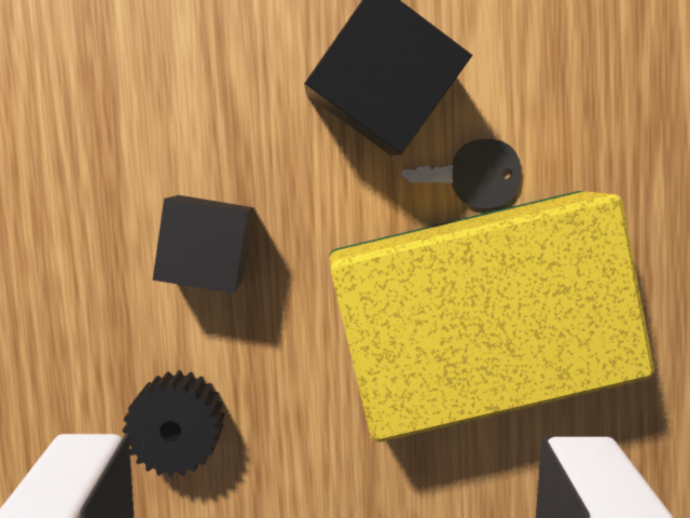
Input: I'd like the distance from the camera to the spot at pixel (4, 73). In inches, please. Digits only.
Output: 11
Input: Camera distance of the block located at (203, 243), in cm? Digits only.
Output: 26
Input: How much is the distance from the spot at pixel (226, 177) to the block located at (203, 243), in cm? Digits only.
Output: 4
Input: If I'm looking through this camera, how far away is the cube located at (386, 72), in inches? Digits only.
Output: 10
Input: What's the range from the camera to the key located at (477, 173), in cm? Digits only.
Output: 29
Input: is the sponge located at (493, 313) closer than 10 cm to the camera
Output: no
